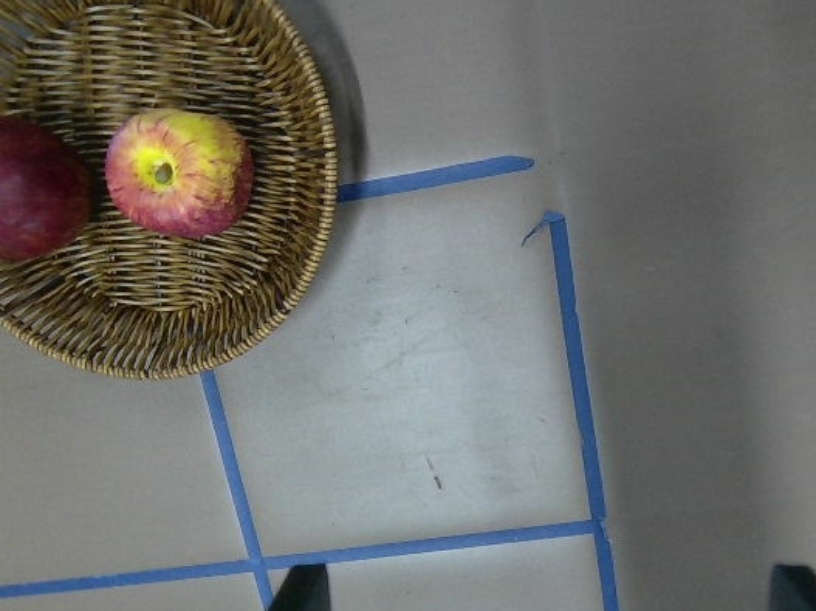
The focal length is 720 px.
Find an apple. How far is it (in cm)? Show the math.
Pixel: (180, 164)
Edges: (168, 234), (188, 112)
Size in pixels = sqrt((188 - 168)^2 + (234 - 112)^2) = 124 px
True size ≈ 6.3 cm
Distance from the camera = focal length * true size / size in pixels = 720 * 6.3 / 124 = 36.6 cm
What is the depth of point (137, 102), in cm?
42.2
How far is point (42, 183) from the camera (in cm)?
38.3
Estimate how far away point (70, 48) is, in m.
0.419
